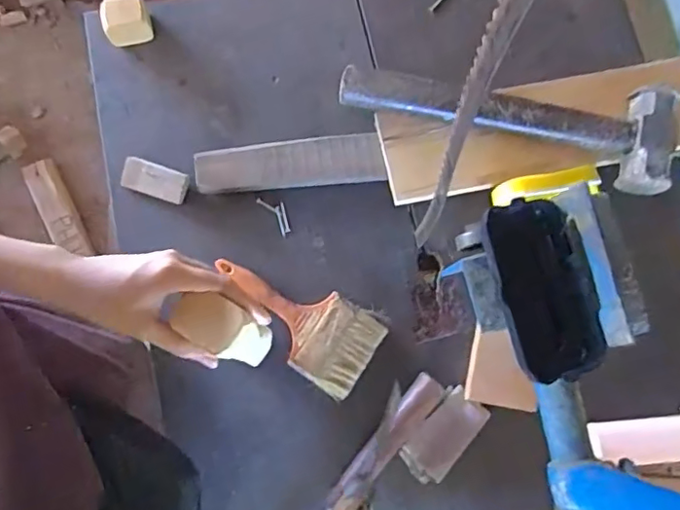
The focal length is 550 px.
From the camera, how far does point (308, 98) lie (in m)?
0.642

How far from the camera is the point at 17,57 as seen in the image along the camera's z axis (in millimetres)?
1424

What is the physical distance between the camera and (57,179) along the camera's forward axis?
1355mm

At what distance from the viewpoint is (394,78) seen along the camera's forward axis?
0.584 metres

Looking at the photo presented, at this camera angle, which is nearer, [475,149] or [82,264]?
[82,264]

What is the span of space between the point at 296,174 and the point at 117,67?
0.801ft

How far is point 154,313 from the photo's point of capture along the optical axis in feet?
1.368

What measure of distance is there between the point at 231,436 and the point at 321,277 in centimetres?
19.1

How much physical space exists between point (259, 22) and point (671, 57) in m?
0.478

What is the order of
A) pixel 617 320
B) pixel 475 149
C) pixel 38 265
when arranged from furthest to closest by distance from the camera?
pixel 475 149 > pixel 38 265 > pixel 617 320

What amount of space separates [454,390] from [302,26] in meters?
0.451

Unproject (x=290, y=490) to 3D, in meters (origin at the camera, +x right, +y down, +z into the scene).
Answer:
(-0.050, 0.239, 0.562)

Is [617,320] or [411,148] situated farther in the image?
[411,148]

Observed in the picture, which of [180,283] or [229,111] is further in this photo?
[229,111]

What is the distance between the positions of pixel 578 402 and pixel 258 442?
0.333 m

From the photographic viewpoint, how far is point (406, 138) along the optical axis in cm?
60.4

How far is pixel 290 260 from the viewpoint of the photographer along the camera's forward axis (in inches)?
24.18

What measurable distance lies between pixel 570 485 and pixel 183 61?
577 mm

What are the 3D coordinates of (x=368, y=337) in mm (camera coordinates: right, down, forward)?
(30, 86, 582)

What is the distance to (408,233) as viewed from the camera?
2.031 feet

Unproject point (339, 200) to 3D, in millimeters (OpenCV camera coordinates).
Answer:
(-1, -62, 624)

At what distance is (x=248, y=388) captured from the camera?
1.893 ft

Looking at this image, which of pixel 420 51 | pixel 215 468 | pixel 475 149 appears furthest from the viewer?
pixel 420 51
